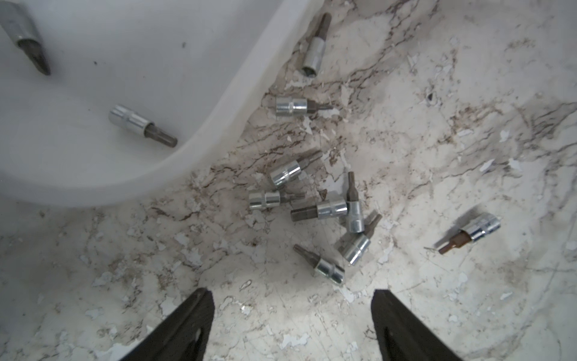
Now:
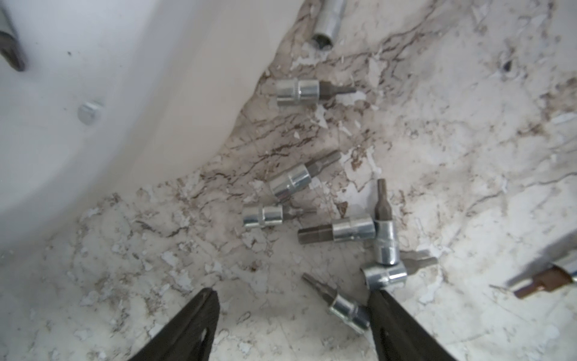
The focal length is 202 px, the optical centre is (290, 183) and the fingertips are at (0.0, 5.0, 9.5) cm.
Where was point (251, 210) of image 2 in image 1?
[256, 195]
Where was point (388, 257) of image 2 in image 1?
[356, 227]
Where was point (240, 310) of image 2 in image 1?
[242, 279]
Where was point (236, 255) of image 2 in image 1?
[240, 233]
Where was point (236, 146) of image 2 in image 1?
[241, 146]
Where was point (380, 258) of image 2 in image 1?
[351, 229]
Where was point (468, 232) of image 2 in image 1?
[409, 210]
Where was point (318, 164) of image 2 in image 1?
[305, 160]
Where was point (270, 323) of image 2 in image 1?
[267, 288]
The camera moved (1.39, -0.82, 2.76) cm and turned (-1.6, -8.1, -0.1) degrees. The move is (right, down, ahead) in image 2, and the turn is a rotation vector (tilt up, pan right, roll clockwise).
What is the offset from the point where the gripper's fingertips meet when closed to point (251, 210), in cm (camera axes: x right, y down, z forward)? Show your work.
In image 1: (256, 195)
Lens distortion: small
With the camera's turn undone = (256, 195) rotated by (1.6, 8.1, 0.1) degrees = (285, 189)
Shift in x = 285 - 251 = 34 px
Pixels from centre = 285 - 290 = -5 px
Depth = (focal length * move right - pixels from centre * move ahead) / shift = (202 * 1.39 - (-5) * 2.76) / 34 = (280.78 - (-13.8)) / 34 = 294.58 / 34 = 8.7 cm
Right of the camera = (x - centre x) * depth / focal length = (251 - 290) * 8.7 / 202 = -1.7 cm
Down from the camera = (y - centre y) * depth / focal length = (210 - 183) * 8.7 / 202 = 1.2 cm
Offset = (right, down, depth) - fingertips = (-1.7, 1.2, 8.7) - (0.0, 5.0, 9.5) = (-1.7, -3.8, -0.8) cm
Would closing now pinch that exact spot? no
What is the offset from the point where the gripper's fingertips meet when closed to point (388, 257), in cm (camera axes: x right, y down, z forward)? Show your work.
In image 1: (356, 227)
Lens distortion: small
With the camera's turn undone = (356, 227) rotated by (1.6, 8.1, 0.1) degrees = (389, 224)
Shift in y = 224 - 257 = -33 px
Pixels from centre = 224 - 183 = 41 px
Depth = (focal length * move down - pixels from centre * move ahead) / shift = (202 * (-0.82) - 41 * 2.76) / (-33) = (-165.64 - 113.16) / (-33) = -278.8 / (-33) = 8.4 cm
Right of the camera ~ 4.1 cm
Down from the camera ~ 2.9 cm
Offset = (right, down, depth) - fingertips = (4.1, 2.9, 8.4) - (0.0, 5.0, 9.5) = (4.1, -2.1, -1.1) cm
Would closing now pinch that exact spot? no
